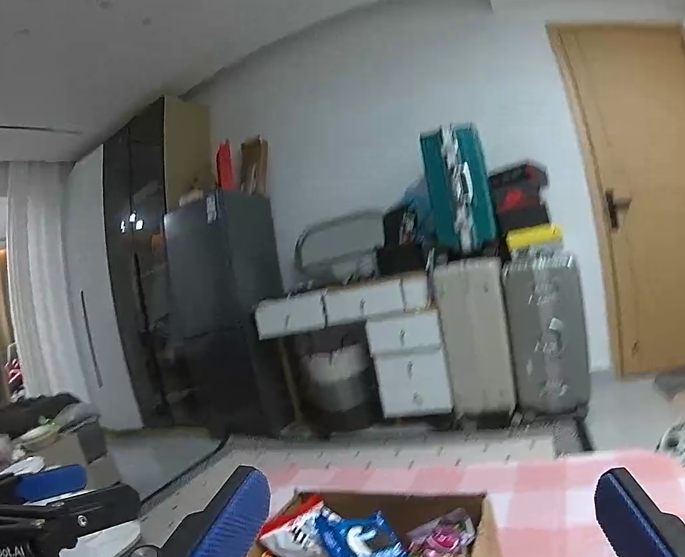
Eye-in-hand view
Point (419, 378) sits 2.02 m from the camera.
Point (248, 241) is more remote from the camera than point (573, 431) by 1.08 m.
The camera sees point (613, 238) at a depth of 1.99 m.
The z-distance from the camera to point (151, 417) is 3.04 m.
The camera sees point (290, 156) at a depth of 2.82 m.
